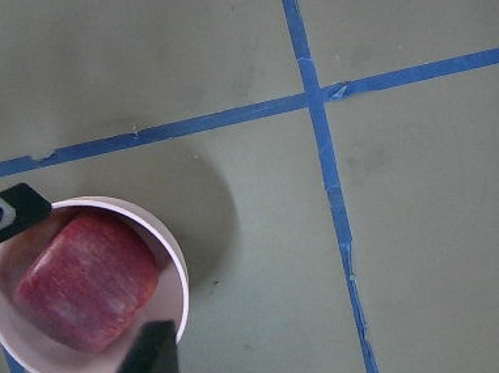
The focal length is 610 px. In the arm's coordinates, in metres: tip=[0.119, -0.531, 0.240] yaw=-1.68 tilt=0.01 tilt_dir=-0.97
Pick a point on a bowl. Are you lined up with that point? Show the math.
Bowl: pixel (72, 369)
Where the gripper would land: (330, 167)
Gap right in the image ≈ -0.161 m
Gap up in the image ≈ -0.112 m
Image right, in the arm's axes = (cos(yaw), sin(yaw)) = (cos(-1.68), sin(-1.68)) = (-0.109, -0.994)
Image up, in the arm's axes = (-sin(yaw), cos(yaw)) = (0.994, -0.109)
Move = gap right × image right + gap up × image up = -0.161 × (-0.109, -0.994) + (-0.112) × (0.994, -0.109) = (-0.094, 0.172) m
New position = tip + move = (0.119, -0.531) + (-0.094, 0.172) = (0.025, -0.359) m
Length of the move = √((-0.094)² + 0.172²) = 0.196 m
Lined up (within 0.02 m)? 0.196 ≥ 0.02, so no
